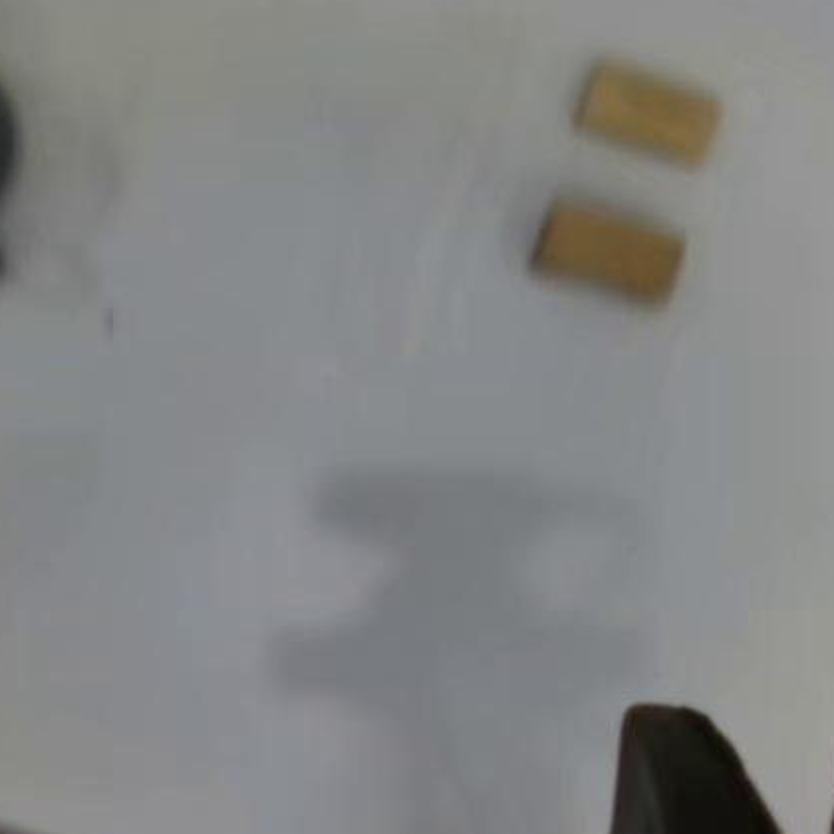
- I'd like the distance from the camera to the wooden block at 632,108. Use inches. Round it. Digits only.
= 22
